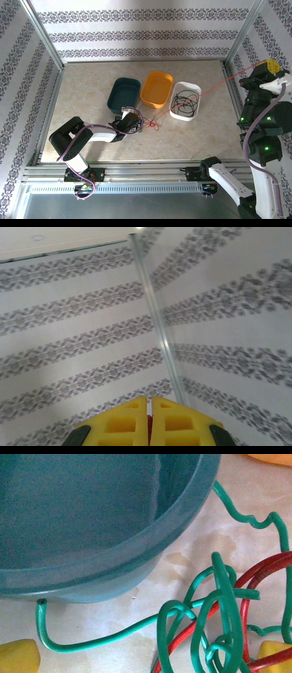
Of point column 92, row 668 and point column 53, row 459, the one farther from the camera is point column 53, row 459.
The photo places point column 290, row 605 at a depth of 98 millimeters.
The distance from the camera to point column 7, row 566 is 114 millimeters.
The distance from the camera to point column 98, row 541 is 122 millimeters.
